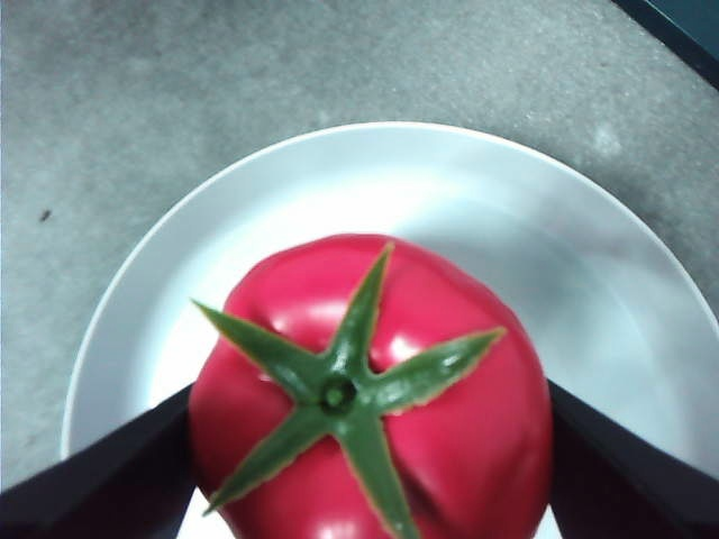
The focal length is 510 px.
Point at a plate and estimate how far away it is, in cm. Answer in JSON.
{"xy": [620, 325], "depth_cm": 14.4}
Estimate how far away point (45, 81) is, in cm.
18.6
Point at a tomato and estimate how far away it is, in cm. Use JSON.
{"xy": [470, 448], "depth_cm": 8.7}
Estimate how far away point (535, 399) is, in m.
0.094
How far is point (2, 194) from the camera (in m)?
0.183
